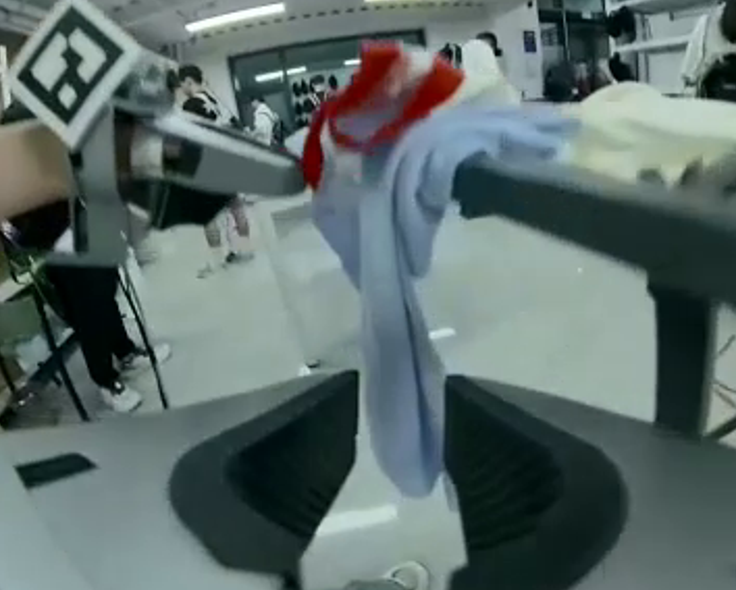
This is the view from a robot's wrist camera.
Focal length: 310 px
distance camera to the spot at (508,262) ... 183.3 cm
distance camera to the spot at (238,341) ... 173.1 cm
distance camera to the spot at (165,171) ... 16.5 cm
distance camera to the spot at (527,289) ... 156.6 cm
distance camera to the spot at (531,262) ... 177.3 cm
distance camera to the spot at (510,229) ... 222.5 cm
